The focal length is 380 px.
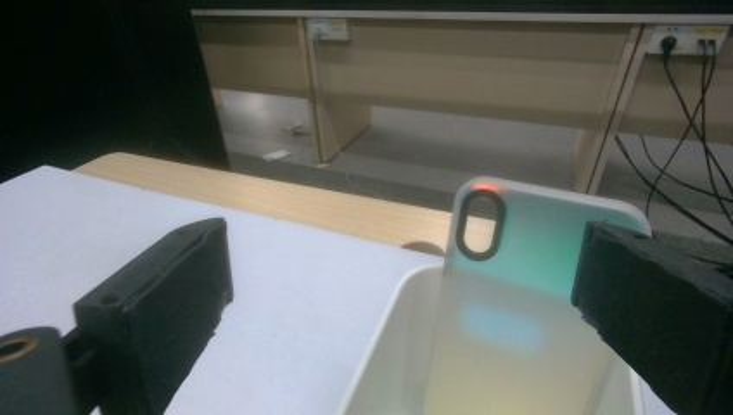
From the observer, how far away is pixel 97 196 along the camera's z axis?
1.487 ft

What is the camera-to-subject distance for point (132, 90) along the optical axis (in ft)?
4.500

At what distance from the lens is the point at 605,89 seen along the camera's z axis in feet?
4.273

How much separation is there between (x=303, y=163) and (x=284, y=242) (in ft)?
5.242

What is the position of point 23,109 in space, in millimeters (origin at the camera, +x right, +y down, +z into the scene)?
(-1018, -291, 1107)

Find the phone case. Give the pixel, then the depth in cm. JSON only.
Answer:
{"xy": [538, 286], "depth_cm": 16.5}

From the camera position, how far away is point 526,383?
0.184 metres

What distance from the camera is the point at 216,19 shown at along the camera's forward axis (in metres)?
1.658

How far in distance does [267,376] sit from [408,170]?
1.634 metres

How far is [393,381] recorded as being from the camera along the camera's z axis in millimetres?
191

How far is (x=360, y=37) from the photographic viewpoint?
1.493 m

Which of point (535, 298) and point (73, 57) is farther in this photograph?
point (73, 57)

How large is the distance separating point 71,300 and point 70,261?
0.194 ft

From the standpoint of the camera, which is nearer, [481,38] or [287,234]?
[287,234]

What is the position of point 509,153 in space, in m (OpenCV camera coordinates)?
(0.745, -0.287, 1.964)

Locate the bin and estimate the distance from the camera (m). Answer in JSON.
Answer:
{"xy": [381, 363], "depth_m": 0.164}

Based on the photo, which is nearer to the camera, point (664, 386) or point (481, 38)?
point (664, 386)

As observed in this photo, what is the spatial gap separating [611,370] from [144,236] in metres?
0.405

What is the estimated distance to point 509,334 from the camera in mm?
179
